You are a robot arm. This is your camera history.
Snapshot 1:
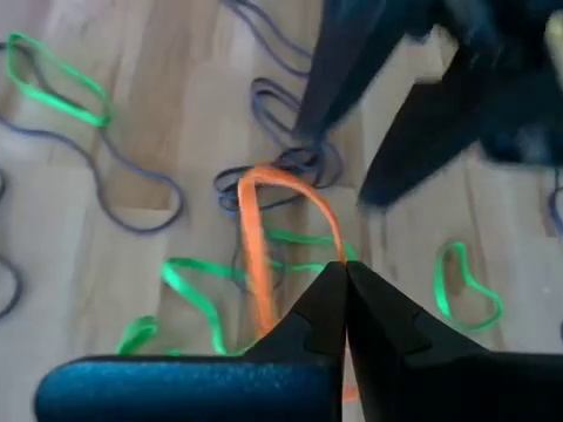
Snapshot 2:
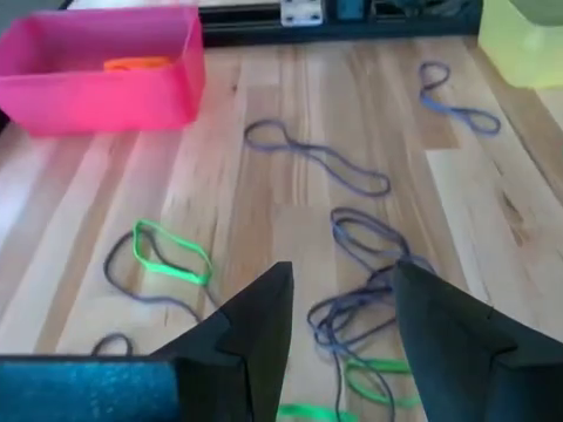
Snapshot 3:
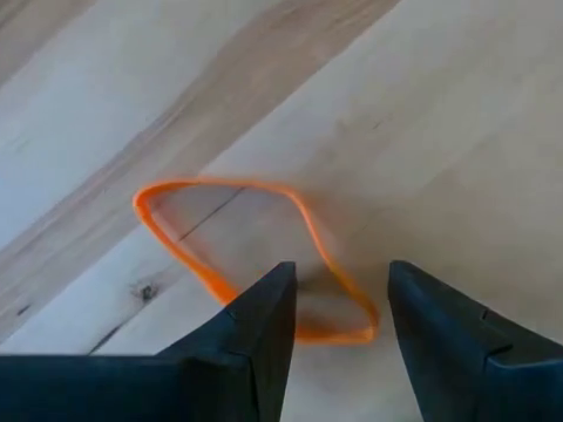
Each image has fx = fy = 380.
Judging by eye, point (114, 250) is 0.118m from the camera.
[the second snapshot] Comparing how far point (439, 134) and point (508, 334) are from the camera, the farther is point (439, 134).
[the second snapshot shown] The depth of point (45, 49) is 0.434m.
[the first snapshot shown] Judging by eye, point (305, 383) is 0.035m from the camera.
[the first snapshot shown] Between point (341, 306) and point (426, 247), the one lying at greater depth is point (426, 247).
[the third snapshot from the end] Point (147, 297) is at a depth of 0.212m.
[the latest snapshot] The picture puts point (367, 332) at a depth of 0.108m.
